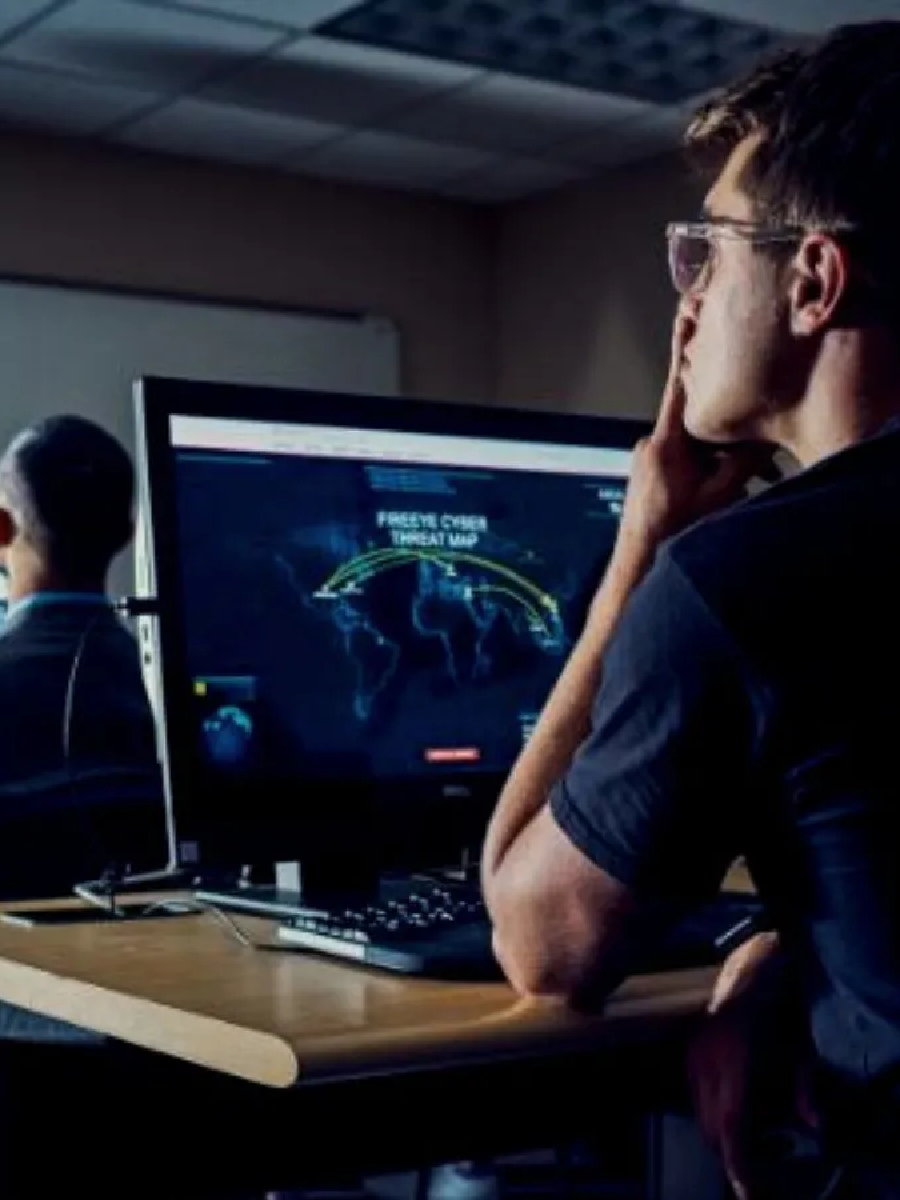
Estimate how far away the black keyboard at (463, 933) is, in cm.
139.7
